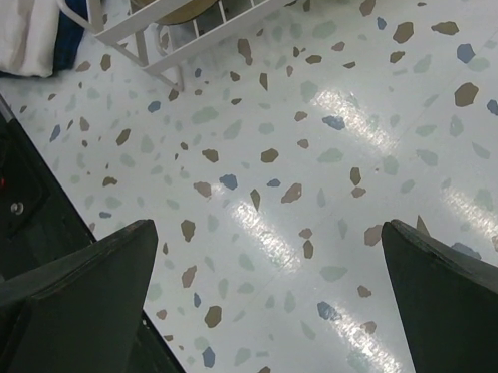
Query: For horizontal centring in the photo, must the dish rack at [173, 54] travel left or right?
Result: right
Query: If the gripper were moved 100 millimeters forward, would its fingertips pass beyond the dish rack at [173, 54]? Return a boolean.
Result: false
